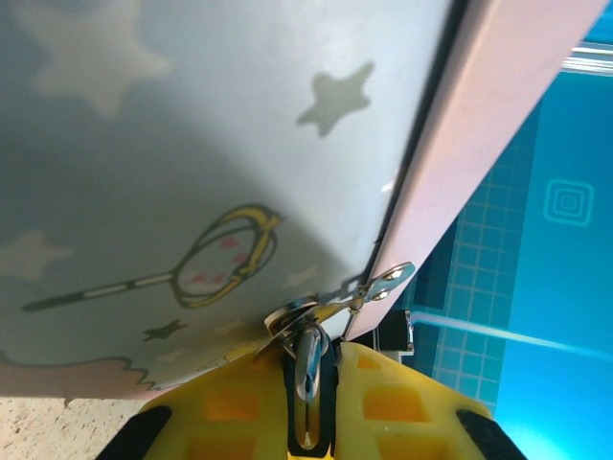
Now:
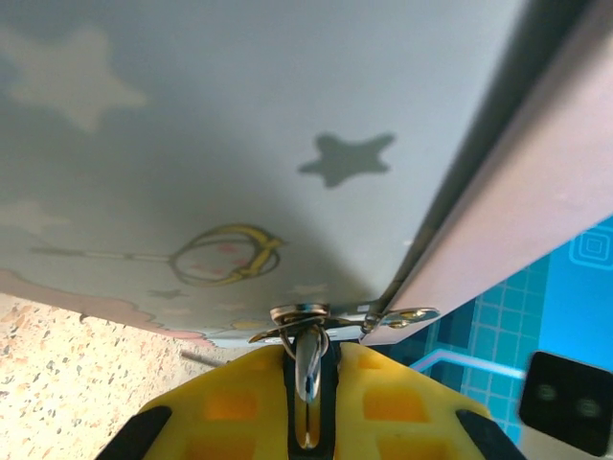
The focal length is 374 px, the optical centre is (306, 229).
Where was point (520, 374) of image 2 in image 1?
[494, 331]
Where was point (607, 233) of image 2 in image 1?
[582, 188]
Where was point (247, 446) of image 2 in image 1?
on the gripper
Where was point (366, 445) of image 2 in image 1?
on the gripper
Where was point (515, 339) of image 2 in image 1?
[490, 298]
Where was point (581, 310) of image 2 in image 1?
[554, 267]
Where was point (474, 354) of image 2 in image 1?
[449, 314]
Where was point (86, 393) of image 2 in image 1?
out of view
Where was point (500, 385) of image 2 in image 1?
[474, 343]
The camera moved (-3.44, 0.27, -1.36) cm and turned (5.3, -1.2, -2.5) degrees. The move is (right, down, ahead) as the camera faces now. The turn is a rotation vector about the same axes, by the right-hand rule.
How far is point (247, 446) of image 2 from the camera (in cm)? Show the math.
Same point in image 1: it moves with the camera, so can't triangulate
Estimated depth ≈ 5.5 cm
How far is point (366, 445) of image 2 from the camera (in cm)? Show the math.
Same point in image 1: it moves with the camera, so can't triangulate
Estimated depth ≈ 5.4 cm
